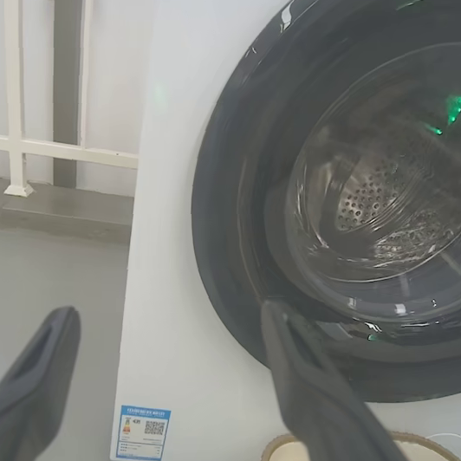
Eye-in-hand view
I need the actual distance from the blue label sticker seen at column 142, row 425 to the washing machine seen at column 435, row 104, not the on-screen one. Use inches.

About 20.2 inches.

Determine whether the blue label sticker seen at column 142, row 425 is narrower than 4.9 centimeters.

No.

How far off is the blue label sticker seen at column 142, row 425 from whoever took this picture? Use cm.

About 57.8 centimeters.

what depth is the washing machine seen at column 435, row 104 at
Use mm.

About 419 millimeters.

